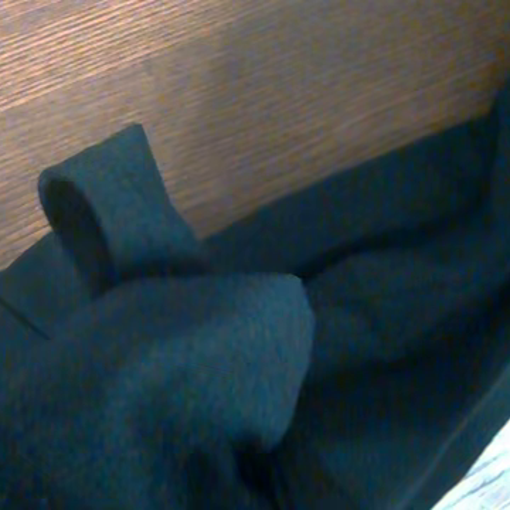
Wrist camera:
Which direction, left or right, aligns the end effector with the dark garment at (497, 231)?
Right.
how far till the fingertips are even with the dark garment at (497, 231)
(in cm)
Roughly 13.4 centimetres.
